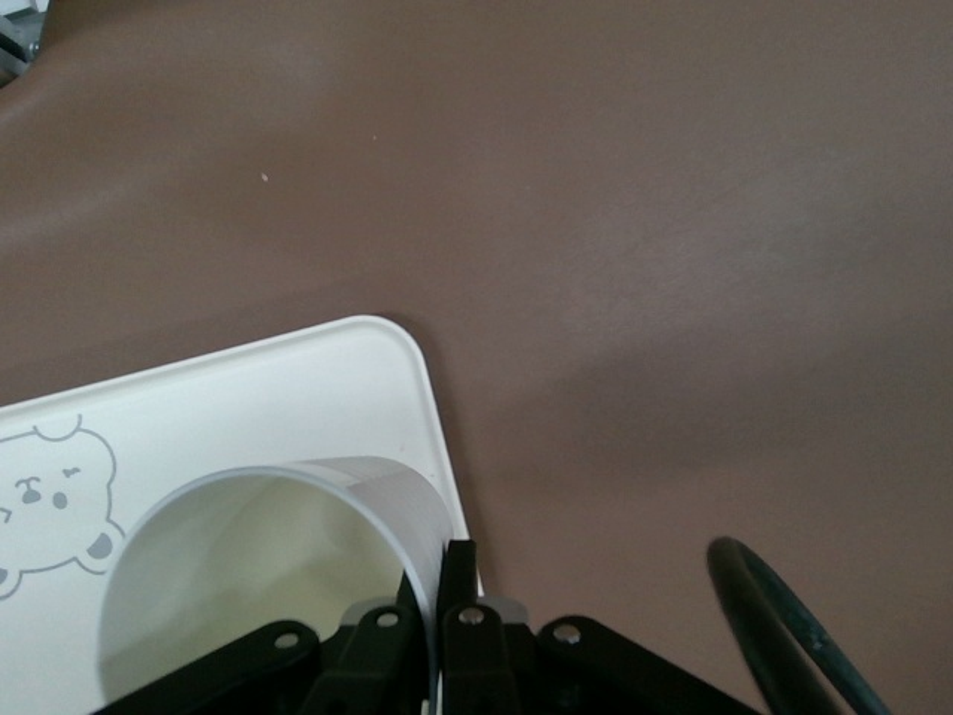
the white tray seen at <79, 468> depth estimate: 13 inches
